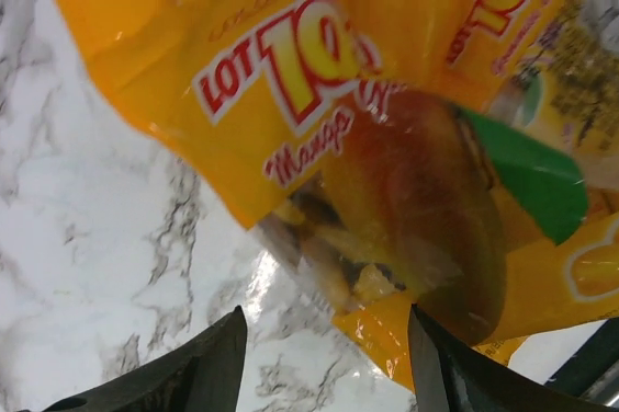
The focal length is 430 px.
> Would you say the yellow mango snack bag @ (333,121) is less than 30 mm from the gripper's fingertips? Yes or no?
No.
